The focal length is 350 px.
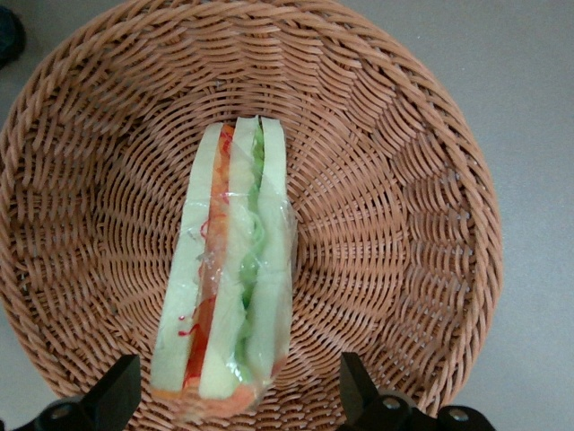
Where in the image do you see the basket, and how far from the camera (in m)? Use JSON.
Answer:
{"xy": [430, 179], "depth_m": 0.190}

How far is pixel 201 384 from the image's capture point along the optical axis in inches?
4.72

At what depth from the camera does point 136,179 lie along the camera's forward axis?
233mm

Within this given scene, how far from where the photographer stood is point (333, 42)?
0.561 feet

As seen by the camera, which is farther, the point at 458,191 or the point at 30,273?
the point at 30,273

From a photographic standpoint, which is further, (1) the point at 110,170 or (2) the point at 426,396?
(1) the point at 110,170

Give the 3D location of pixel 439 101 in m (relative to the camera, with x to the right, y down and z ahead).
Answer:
(0.072, -0.057, 0.166)

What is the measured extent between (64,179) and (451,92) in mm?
248

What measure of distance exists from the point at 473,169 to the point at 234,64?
14.4cm

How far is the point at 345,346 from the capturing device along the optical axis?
240 millimetres

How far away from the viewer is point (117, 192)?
23.5cm

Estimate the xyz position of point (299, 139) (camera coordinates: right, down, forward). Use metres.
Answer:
(0.006, -0.050, 0.215)

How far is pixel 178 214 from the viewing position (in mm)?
235

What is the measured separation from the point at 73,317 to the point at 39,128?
0.411 ft

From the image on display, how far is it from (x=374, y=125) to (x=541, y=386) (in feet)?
0.723

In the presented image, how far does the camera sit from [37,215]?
217mm

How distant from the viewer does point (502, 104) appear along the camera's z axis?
0.211m

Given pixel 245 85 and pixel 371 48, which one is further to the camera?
pixel 245 85
